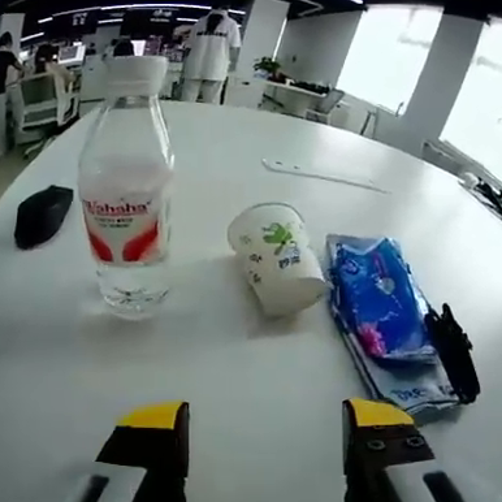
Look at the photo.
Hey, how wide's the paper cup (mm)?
57mm
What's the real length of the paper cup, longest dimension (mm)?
96mm
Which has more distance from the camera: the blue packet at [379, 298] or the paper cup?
the blue packet
